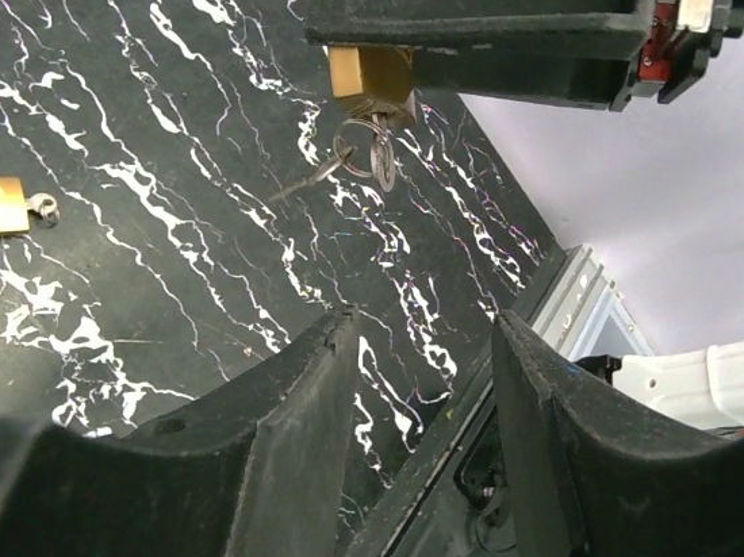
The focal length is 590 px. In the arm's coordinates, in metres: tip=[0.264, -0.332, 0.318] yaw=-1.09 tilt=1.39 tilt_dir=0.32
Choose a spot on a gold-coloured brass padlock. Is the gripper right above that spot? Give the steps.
Gold-coloured brass padlock: pixel (372, 83)
Going straight down, the gripper lands at: (99, 441)
Error right in the picture ≈ -0.027 m, ignoring height (the point only appears right of the landing spot because of the viewpoint)
Error up in the picture ≈ 0.055 m
Picture right, in the arm's axes = (cos(yaw), sin(yaw)) = (cos(-1.09), sin(-1.09)) = (0.462, -0.887)
Picture up, in the arm's axes = (-sin(yaw), cos(yaw)) = (0.887, 0.462)
Move = error right × picture right + error up × picture up = -0.027 × (0.462, -0.887) + 0.055 × (0.887, 0.462) = (0.036, 0.049) m
Goal = tip + move = (0.264, -0.332) + (0.036, 0.049) = (0.300, -0.283) m
Length of the move = √(0.036² + 0.049²) = 0.061 m
Lined up (within 0.02 m)? 0.061 ≥ 0.02, so no
